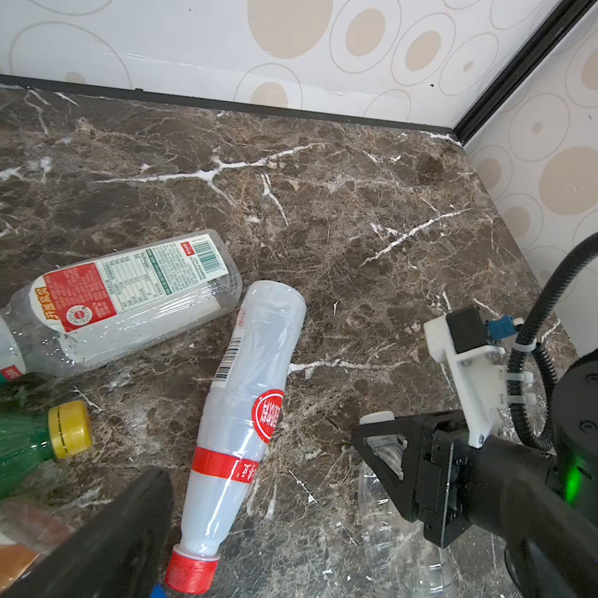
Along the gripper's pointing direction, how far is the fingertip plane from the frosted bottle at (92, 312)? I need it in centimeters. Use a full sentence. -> Along the tool axis, the frosted bottle at (92, 312) sits beyond the tool tip by 12.4 centimeters.
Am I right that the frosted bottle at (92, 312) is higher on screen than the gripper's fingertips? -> Yes.
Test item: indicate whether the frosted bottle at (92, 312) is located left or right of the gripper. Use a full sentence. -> With respect to the fingers, the frosted bottle at (92, 312) is located on the left.
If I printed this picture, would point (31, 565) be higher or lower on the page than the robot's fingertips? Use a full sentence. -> Point (31, 565) is lower in the picture.
